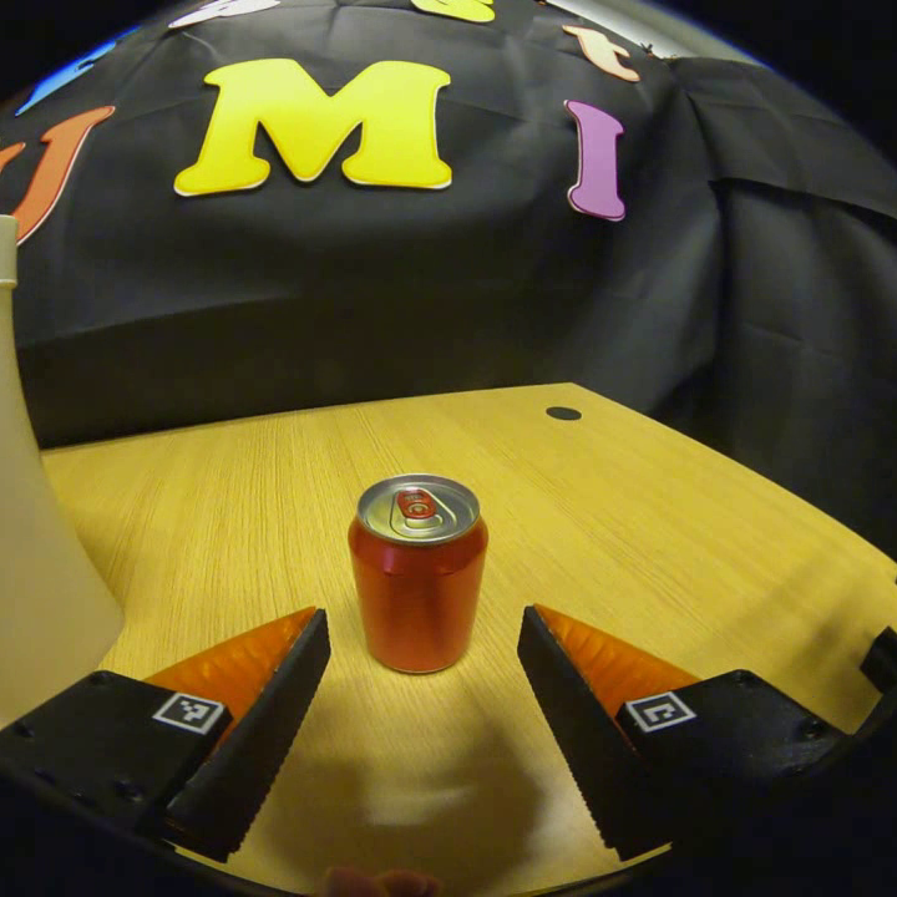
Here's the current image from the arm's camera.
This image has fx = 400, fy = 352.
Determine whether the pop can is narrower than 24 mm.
no
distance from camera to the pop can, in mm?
151 mm
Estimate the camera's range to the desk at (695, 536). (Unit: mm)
296 mm
